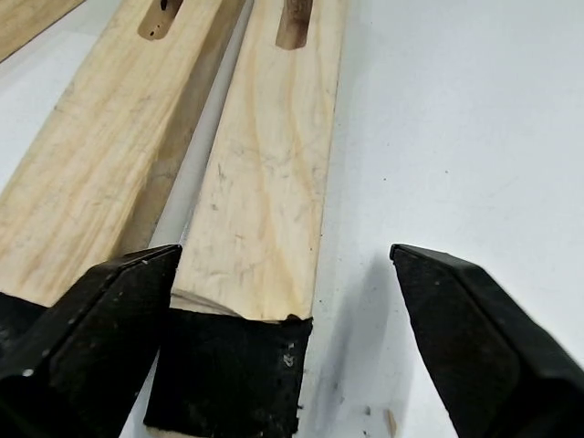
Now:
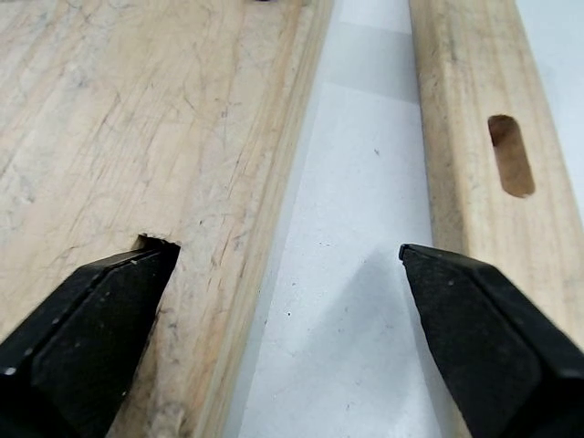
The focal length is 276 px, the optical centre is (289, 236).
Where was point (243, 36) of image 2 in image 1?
out of view
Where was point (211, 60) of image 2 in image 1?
out of view
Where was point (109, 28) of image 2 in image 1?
out of view
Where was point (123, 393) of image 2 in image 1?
on the gripper
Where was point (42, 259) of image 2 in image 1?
out of view
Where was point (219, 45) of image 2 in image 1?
out of view
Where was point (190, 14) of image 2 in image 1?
out of view
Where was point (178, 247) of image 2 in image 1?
moved
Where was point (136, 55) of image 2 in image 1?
out of view
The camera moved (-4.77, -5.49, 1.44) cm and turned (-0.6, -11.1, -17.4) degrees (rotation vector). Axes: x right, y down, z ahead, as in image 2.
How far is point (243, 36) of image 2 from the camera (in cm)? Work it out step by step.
In image 1: out of view, so can't triangulate
Depth by eye: about 11.7 cm
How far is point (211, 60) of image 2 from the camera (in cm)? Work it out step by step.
In image 1: out of view, so can't triangulate
Depth by eye: about 11.4 cm
